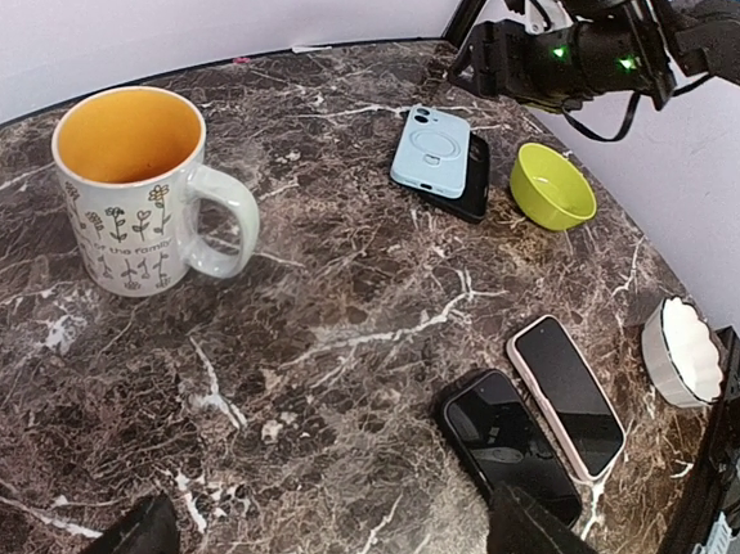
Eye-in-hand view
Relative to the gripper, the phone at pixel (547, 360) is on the right.
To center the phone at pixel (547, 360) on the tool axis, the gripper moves 19.2 cm to the right and 11.5 cm down.
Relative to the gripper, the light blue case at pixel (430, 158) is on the right.
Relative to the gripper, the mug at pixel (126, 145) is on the left.
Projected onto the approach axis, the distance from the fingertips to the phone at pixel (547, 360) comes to 23.2 cm.
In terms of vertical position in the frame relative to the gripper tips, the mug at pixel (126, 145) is further up.
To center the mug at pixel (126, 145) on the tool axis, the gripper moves 13.2 cm to the left and 6.5 cm up.
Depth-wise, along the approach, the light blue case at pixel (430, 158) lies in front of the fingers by 38.9 cm.
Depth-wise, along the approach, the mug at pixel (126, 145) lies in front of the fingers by 21.1 cm.
